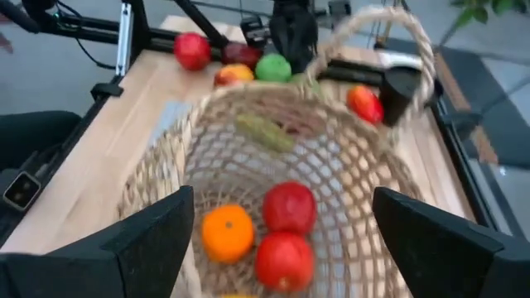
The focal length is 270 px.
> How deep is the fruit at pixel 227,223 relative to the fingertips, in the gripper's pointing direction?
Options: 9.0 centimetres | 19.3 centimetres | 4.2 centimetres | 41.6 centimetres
19.3 centimetres
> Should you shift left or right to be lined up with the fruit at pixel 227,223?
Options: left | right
left
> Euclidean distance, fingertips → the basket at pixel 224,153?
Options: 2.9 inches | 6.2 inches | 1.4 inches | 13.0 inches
13.0 inches
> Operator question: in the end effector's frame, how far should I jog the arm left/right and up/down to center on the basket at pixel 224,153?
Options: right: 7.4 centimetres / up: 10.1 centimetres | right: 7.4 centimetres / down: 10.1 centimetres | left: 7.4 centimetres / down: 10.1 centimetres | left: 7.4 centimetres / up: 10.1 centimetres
left: 7.4 centimetres / down: 10.1 centimetres
